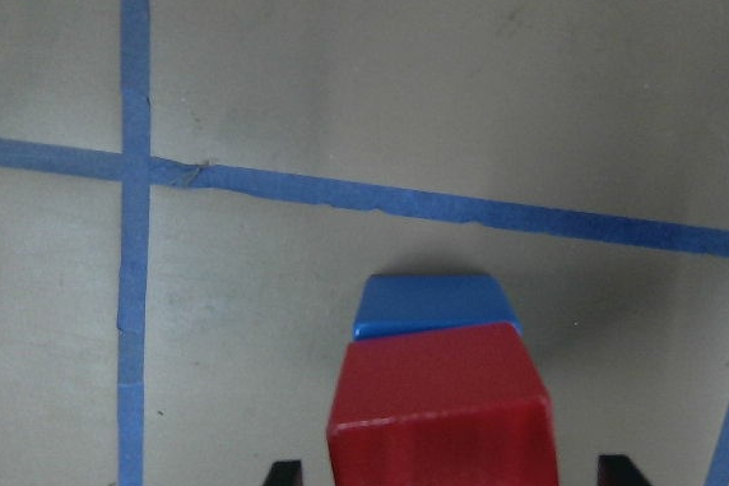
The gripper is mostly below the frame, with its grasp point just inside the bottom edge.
Q1. How much up-down offset separates the red block at (440, 450) from the TCP's approach line in the tool frame?
A1. 0.02 m up

Q2. How much farther forward along the gripper's pointing direction is the blue block at (435, 305) than the fingertips?
A2. roughly 0.03 m

Q3. In the robot's wrist image, does the tool tip move up or down to aim at the blue block at (435, 305)?
A3. up

